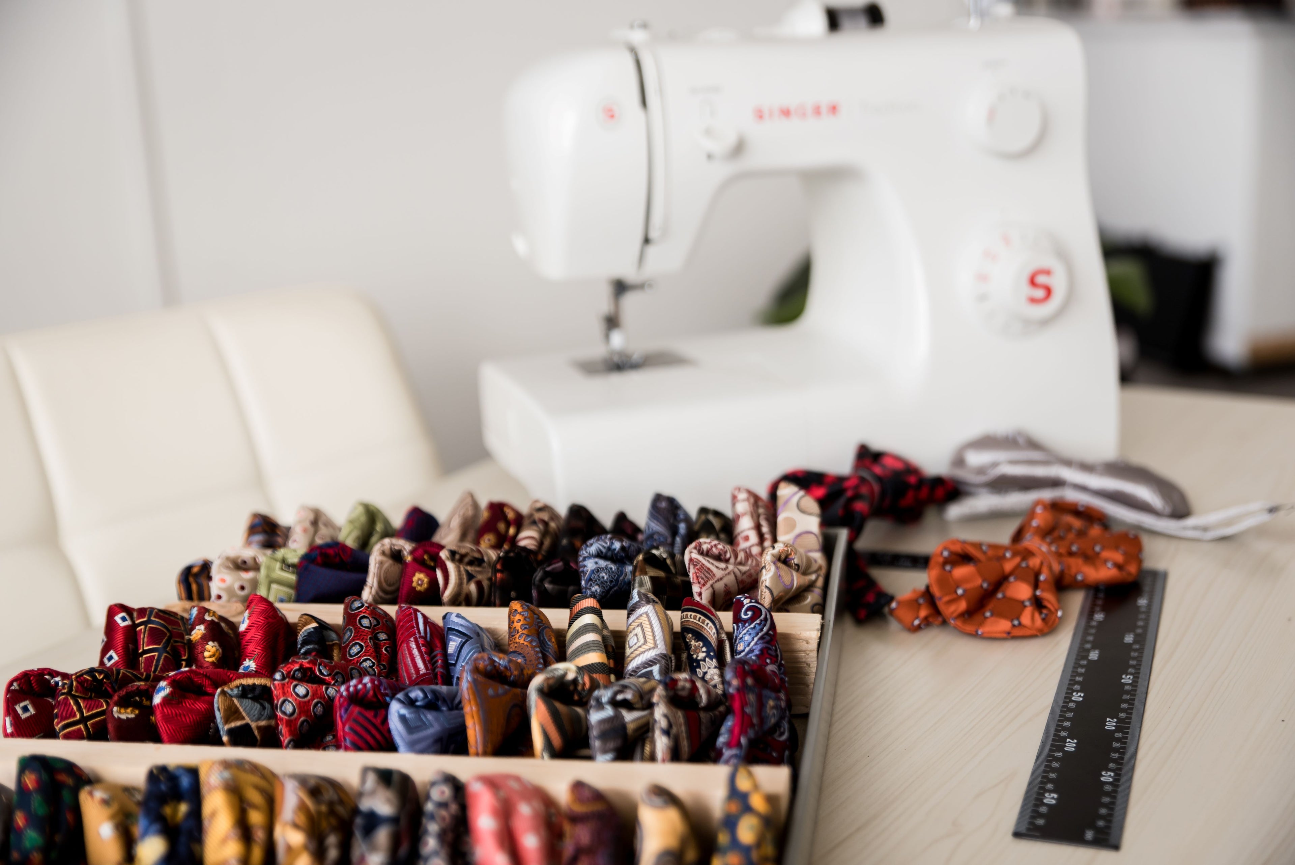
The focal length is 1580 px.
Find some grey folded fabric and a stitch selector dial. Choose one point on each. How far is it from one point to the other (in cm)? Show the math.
Grey folded fabric: pixel (1060, 471), depth ≈ 87.8 cm
Stitch selector dial: pixel (1017, 279), depth ≈ 89.6 cm
Offset across the image ≈ 11.0 cm
Depth offset = 89.6 - 87.8 = 1.8 cm
Straight-line distance = sqrt(offset across the image^2 + depth offset^2) = sqrt(11.0^2 + 1.8^2) = 11.1 cm
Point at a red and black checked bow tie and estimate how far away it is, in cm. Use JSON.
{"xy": [865, 502], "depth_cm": 82.7}
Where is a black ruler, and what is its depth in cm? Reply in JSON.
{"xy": [1088, 713], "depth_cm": 67.5}
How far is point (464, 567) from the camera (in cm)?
70.5
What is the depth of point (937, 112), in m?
0.892
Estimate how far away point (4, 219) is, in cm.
117.1
